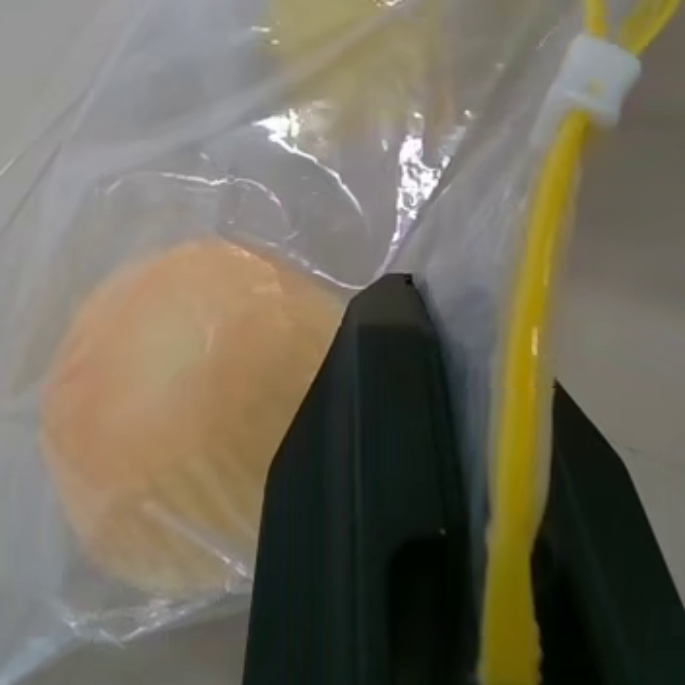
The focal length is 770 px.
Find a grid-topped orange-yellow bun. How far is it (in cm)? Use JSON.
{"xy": [193, 354], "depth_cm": 13.9}
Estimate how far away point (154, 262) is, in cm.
15.7
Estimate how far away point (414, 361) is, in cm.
7.2
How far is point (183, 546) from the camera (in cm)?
12.2
